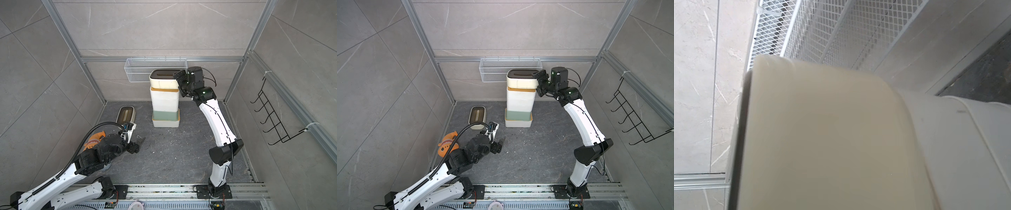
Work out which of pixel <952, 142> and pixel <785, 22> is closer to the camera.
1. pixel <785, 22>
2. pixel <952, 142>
2
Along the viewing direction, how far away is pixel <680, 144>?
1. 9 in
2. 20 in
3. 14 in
2
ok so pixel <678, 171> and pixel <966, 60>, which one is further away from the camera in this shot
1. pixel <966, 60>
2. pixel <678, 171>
2
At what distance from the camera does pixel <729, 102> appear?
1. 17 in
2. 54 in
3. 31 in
1
